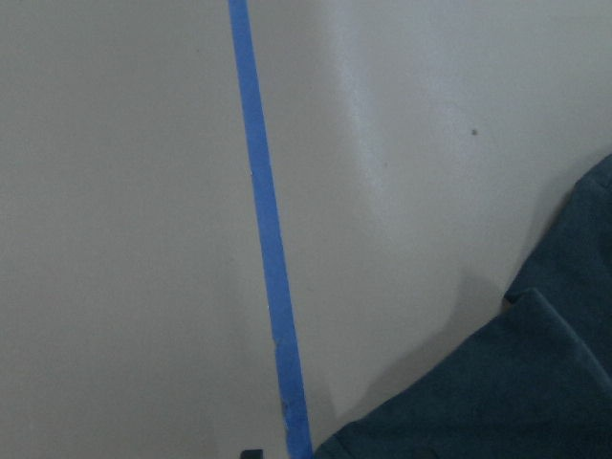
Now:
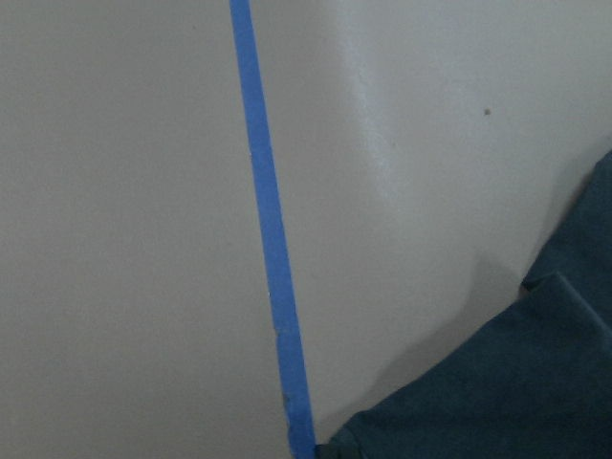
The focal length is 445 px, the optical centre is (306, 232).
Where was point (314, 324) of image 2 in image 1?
[310, 335]
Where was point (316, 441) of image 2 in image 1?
[313, 445]
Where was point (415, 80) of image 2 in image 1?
[407, 102]
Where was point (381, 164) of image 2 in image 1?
[374, 183]
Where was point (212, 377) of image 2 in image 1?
[216, 385]
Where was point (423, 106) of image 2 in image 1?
[414, 127]
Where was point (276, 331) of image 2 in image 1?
[275, 342]
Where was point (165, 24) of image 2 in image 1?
[170, 47]
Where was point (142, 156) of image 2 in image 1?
[149, 175]
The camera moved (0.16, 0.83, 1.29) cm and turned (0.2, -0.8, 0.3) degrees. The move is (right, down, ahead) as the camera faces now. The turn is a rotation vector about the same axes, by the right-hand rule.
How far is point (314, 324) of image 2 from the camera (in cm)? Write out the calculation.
Match in image 1: (310, 335)
Lens distortion: small
With the camera's turn undone = (310, 335) rotated by (-0.2, 0.8, -0.3) degrees = (317, 337)
Parallax in y = 337 − 324 = 13 px
Pixels from centre = 337 − 232 = 105 px
Depth = (focal length × move down − pixels from centre × move ahead) / parallax = (445 × 0.83 − 105 × 1.29) / 13 = (369.35 − 135.45) / 13 = 233.9 / 13 = 18.0 cm
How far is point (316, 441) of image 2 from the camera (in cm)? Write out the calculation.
Match in image 1: (313, 445)
Lens distortion: small
With the camera's turn undone = (313, 445) rotated by (-0.2, 0.8, -0.3) degrees = (320, 447)
Parallax in y = 447 − 441 = 6 px, too small to triangulate
Depth by eye ≈ 16.9 cm
